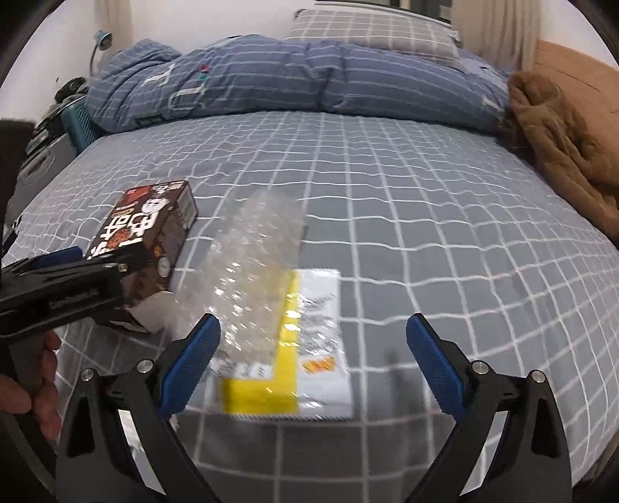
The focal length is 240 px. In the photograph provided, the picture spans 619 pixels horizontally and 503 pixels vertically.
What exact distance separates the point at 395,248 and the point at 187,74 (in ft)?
2.501

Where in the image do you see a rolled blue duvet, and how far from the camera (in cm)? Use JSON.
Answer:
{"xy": [270, 73], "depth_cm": 48.7}

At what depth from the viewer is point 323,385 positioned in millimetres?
123

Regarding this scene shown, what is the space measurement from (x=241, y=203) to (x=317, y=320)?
16.8 centimetres

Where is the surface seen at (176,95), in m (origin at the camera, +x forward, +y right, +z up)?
(0.531, -0.433, 0.489)

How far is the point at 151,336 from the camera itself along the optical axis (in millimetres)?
147

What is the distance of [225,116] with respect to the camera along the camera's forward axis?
1.896 ft

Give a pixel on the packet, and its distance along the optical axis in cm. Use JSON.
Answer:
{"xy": [309, 348], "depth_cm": 14.2}

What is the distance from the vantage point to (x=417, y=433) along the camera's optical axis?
10.6 centimetres

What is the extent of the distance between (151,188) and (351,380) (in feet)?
0.843

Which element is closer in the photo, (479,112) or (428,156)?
(428,156)

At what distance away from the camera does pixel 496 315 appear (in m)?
0.163

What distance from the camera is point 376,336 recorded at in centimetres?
15.7

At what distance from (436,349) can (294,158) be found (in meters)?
0.343

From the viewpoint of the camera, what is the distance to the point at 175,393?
0.061 m

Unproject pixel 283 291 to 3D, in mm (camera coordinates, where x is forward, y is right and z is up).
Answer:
(160, -21, -26)

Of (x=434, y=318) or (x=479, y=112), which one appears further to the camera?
(x=479, y=112)

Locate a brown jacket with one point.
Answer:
(557, 131)

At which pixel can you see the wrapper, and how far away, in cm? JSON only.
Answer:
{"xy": [255, 279], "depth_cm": 14.6}

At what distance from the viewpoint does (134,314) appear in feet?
0.409

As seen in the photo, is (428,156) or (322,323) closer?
(322,323)
